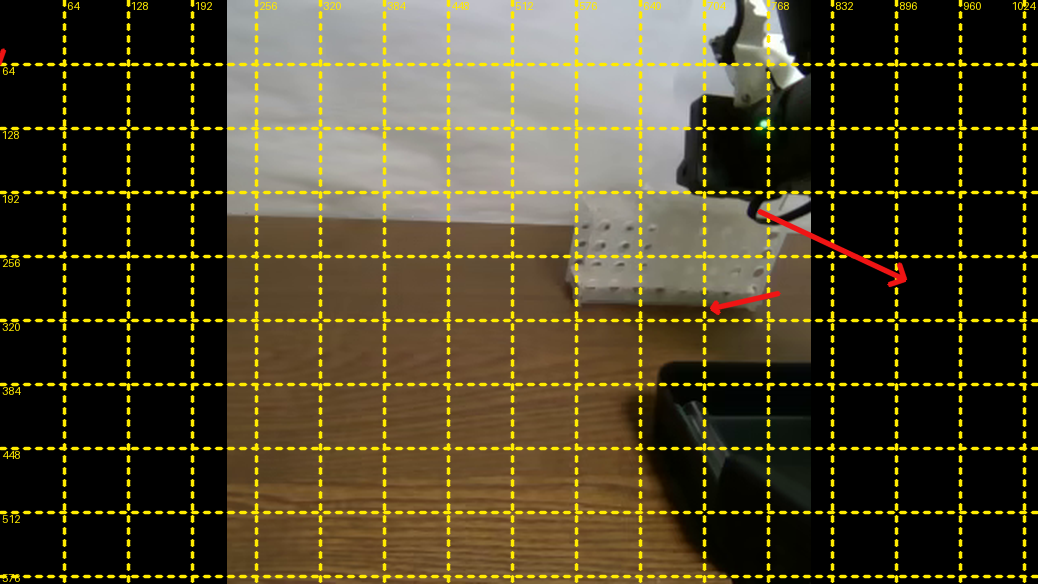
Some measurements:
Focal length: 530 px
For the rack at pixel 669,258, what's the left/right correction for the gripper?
Right by 0.182 metres.

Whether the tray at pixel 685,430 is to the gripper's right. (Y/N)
Y.

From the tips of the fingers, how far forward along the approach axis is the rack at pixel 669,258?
Approx. 0.372 metres.

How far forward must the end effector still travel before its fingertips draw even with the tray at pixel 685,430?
Approx. 0.171 metres.

